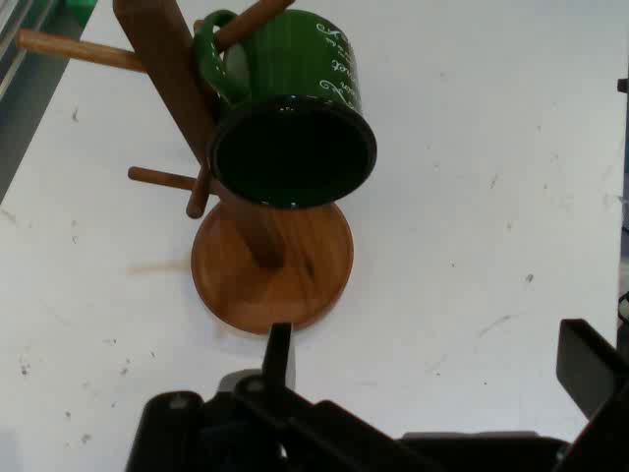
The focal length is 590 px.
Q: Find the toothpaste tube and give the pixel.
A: No toothpaste tube in view.
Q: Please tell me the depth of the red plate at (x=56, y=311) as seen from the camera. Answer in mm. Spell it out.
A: Not in frame.
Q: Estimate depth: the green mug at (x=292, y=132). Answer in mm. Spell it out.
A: Three hundred thirty-one millimetres.
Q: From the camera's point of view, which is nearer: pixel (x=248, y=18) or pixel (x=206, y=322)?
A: Pixel (x=248, y=18).
